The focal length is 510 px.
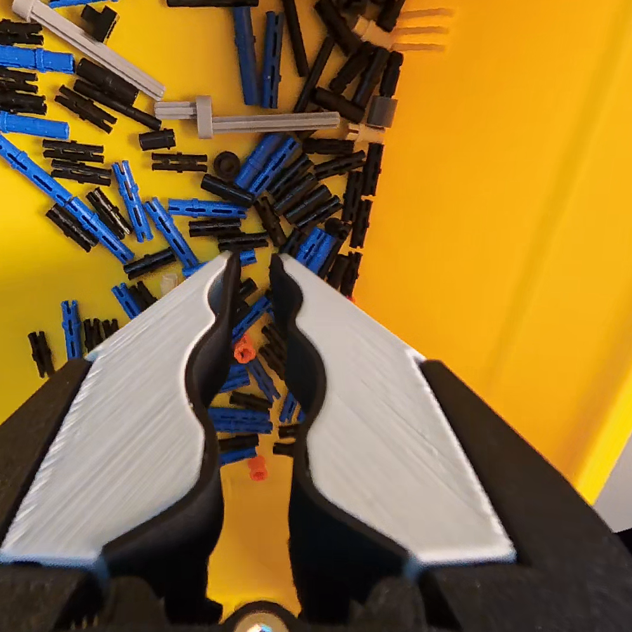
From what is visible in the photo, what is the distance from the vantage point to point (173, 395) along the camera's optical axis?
3.34 inches

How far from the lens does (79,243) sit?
0.146 m

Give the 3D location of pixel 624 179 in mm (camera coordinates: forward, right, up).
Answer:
(90, 49, 22)

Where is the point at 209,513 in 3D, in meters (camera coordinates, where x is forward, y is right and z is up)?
(0.070, -0.016, -0.028)

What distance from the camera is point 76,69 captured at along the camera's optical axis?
0.130 m

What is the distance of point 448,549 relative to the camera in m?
0.067

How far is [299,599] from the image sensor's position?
171 mm

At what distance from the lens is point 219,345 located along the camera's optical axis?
101mm

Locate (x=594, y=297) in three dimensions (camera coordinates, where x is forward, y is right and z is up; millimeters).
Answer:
(96, 47, 3)

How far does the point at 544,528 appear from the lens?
7.1 cm

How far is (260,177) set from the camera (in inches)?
6.03

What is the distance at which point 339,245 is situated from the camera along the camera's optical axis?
172 mm
